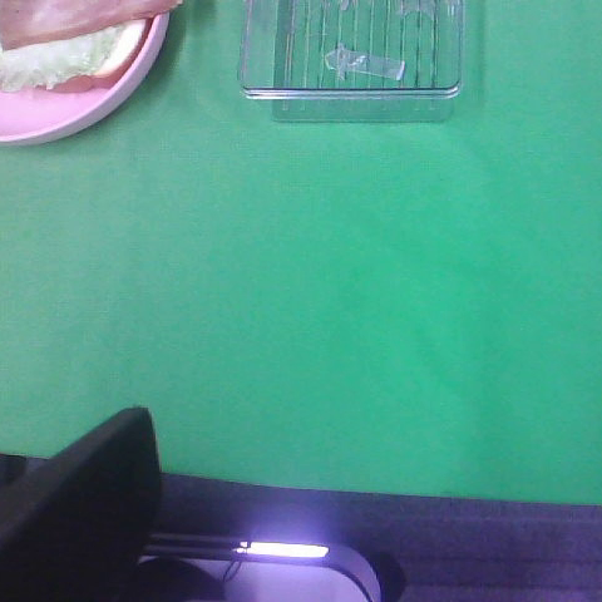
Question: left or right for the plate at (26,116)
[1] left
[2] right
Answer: 1

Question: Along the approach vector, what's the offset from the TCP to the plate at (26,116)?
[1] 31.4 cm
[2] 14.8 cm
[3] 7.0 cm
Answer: 1

